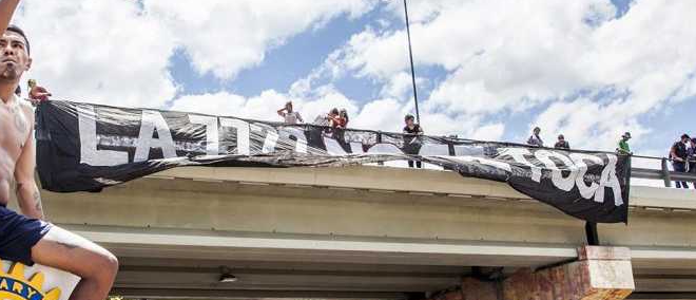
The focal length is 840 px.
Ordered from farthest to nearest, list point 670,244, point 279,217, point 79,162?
point 670,244 > point 279,217 > point 79,162

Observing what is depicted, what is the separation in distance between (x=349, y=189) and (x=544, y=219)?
4540mm

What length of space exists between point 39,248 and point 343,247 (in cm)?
1134

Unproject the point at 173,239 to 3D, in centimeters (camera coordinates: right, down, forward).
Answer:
(-273, 139, 1303)

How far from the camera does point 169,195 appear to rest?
13347mm

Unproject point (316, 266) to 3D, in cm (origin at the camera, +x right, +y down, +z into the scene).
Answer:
(-69, 255, 1848)

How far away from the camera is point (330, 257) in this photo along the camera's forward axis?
15.7 metres

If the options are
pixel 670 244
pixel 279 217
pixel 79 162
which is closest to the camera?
pixel 79 162

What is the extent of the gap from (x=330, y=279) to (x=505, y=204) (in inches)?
204

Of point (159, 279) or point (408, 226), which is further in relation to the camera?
point (159, 279)

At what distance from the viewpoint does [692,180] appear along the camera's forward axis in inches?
694

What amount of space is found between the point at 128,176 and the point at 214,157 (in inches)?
53.3

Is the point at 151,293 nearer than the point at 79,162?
No

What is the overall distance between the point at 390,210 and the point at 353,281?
524 cm

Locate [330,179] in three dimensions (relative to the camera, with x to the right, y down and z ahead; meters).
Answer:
(-0.29, 0.48, 14.00)

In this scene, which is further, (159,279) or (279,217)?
(159,279)

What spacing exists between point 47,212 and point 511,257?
8.69 m

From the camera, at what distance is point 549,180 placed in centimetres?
1591

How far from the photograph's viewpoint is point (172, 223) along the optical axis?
43.6 ft

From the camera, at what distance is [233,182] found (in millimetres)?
13578

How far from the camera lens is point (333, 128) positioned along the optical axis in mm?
14142

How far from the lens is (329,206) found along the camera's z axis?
48.6 feet

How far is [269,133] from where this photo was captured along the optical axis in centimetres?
1365
